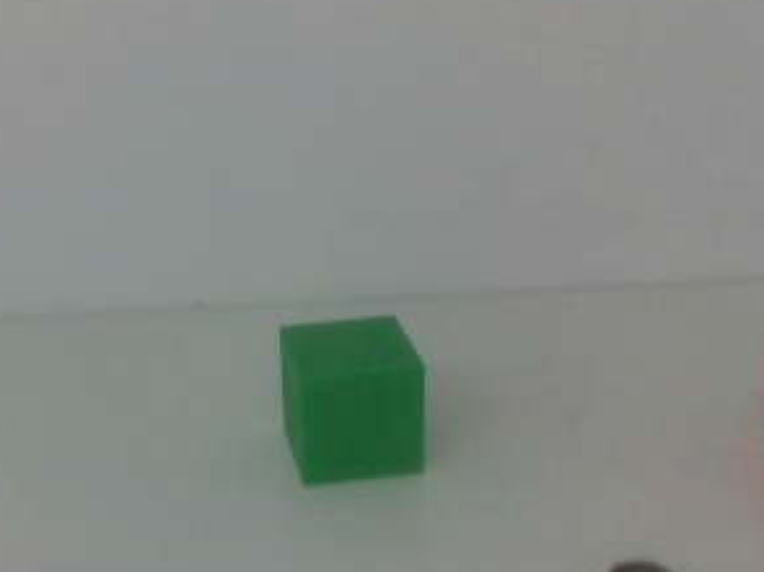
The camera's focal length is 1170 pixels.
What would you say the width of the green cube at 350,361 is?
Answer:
About 0.055 m
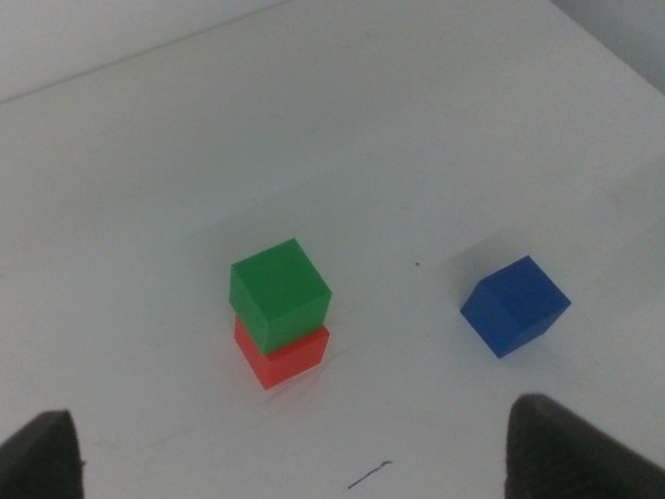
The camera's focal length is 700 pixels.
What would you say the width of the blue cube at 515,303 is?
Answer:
About 0.067 m
